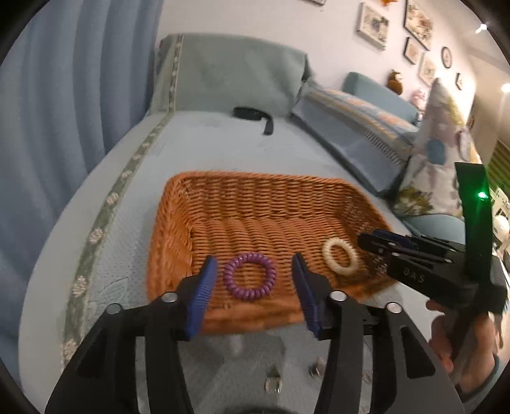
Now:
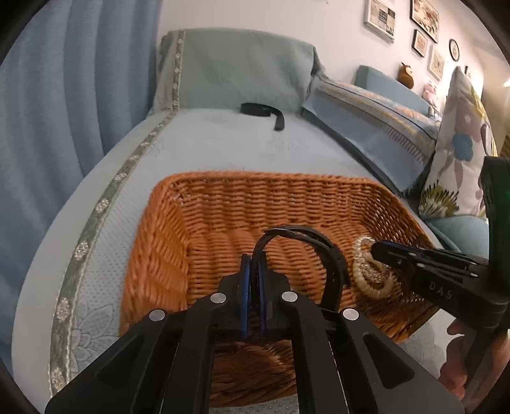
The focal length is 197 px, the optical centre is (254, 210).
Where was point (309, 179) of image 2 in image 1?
[288, 178]
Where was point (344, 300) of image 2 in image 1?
[315, 273]
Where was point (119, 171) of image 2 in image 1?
[124, 168]
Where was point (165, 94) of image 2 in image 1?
[162, 95]
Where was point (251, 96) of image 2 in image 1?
[243, 100]
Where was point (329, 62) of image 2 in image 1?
[321, 68]
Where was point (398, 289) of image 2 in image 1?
[363, 267]
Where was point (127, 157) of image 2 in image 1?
[130, 156]
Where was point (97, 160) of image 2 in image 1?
[101, 156]
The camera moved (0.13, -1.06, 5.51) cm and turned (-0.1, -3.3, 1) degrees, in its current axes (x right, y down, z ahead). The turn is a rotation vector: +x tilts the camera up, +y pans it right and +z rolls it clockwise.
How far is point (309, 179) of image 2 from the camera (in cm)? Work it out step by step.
In image 1: (288, 178)
Lens distortion: small
With the camera's turn undone = (288, 178) rotated by (0.1, 3.3, -1) degrees = (299, 177)
Disparity in x = 299 - 309 = -10 px
Pixels from centre = 299 - 254 = 45 px
Depth = (focal length * move right - pixels from centre * move ahead) / disparity = (197 * 0.13 - 45 * 5.51) / (-10) = (25.61 - 247.95) / (-10) = -222.34 / (-10) = 22.2 cm
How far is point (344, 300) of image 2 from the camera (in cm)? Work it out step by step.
In image 1: (315, 273)
Lens distortion: too large to triangulate
Depth ~ 15.6 cm
